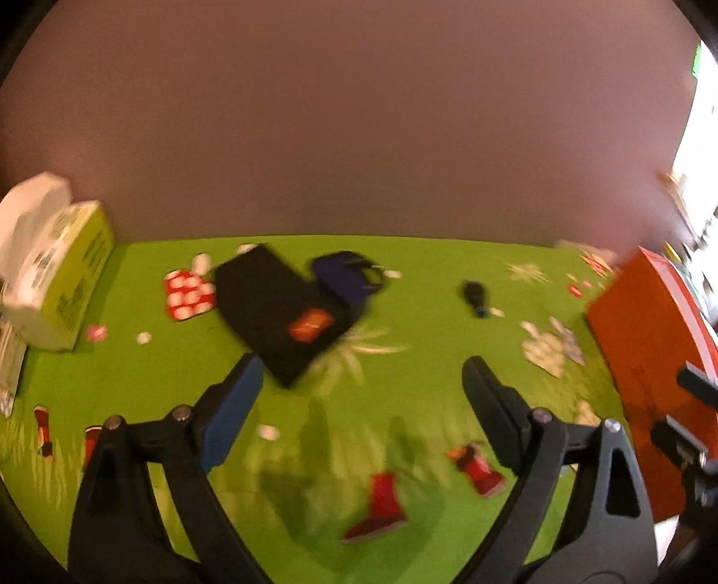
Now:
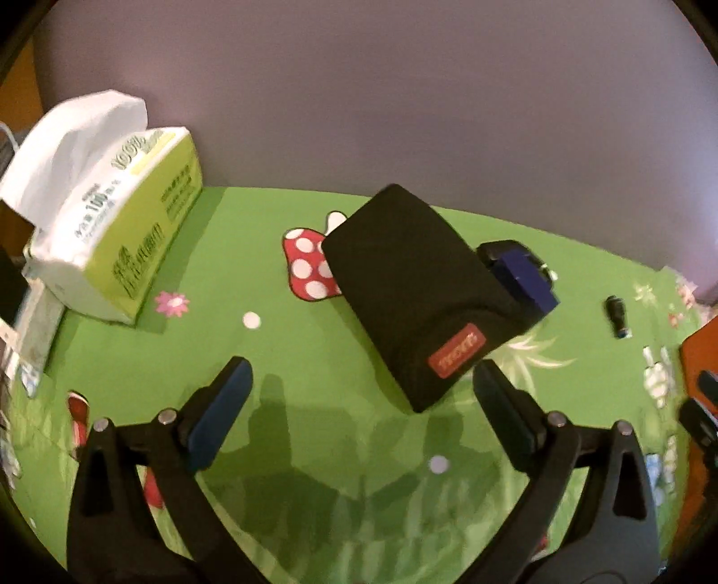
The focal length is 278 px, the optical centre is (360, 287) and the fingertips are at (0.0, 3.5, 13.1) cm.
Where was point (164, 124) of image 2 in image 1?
[83, 199]
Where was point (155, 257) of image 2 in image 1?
[84, 300]
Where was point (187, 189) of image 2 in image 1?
[101, 248]
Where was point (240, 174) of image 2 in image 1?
[139, 232]
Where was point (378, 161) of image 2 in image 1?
[233, 207]
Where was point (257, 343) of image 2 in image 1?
[155, 353]
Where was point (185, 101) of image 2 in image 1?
[95, 179]
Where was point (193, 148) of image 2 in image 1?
[103, 216]
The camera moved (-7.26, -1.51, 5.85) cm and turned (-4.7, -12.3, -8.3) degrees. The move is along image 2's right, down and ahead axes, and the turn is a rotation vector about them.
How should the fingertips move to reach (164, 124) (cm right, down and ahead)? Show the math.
Match in image 1: (83, 199)
Lens distortion: too large to triangulate
Depth ≈ 16.3 cm
Right of the camera ≈ -16.8 cm
Down from the camera ≈ -14.0 cm
From the fingertips = (right, down, depth) − fingertips = (-16.8, -14.0, 16.3) − (0.0, 3.5, 13.1) = (-16.8, -17.5, 3.2) cm
If I closed now, would that point be between the fingertips? no
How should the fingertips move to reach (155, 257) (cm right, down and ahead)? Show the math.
Match in image 1: (84, 300)
Lens distortion: too large to triangulate
Depth ≈ 15.0 cm
Right of the camera ≈ -13.8 cm
Down from the camera ≈ -2.1 cm
From the fingertips = (right, down, depth) − fingertips = (-13.8, -2.1, 15.0) − (0.0, 3.5, 13.1) = (-13.8, -5.6, 1.9) cm
If I closed now, would that point be between the fingertips? no
